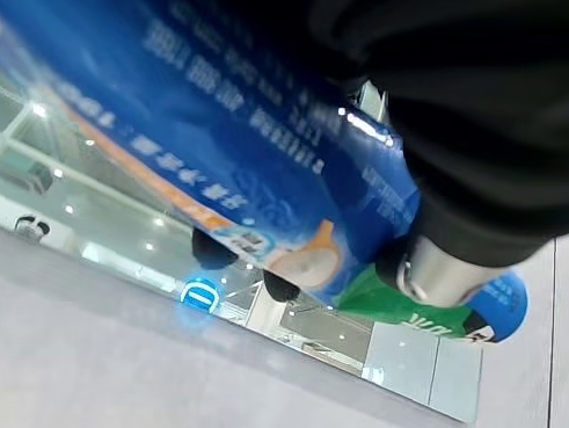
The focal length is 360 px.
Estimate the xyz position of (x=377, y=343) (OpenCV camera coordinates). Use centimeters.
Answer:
(13.5, 19.0, 50.3)

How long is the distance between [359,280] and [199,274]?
0.33 meters

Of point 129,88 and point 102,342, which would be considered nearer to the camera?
point 129,88

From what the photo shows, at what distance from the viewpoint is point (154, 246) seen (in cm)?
41.0

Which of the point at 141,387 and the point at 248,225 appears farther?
the point at 141,387

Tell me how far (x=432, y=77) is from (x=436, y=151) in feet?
0.05

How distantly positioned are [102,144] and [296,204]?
4.9cm

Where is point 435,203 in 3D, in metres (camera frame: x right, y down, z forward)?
(0.031, -0.002, 0.073)

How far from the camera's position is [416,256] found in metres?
0.09

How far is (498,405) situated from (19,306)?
66.4 centimetres

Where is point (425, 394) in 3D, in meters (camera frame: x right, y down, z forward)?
(0.215, 0.275, 0.516)

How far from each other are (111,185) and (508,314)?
396mm

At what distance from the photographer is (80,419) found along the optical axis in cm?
33.4

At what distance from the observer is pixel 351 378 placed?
0.47 m

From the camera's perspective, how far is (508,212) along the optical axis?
6.3 cm

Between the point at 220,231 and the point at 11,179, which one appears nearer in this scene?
the point at 220,231

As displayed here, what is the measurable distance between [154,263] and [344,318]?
26.0 cm

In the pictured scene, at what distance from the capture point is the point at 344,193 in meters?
0.10

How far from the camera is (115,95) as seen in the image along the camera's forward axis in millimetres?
80

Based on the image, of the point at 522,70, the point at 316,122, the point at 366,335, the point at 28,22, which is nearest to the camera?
the point at 522,70

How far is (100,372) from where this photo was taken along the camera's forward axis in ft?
1.16

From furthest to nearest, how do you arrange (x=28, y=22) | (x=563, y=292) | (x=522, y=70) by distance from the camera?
(x=563, y=292), (x=28, y=22), (x=522, y=70)

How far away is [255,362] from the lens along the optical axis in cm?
42.2
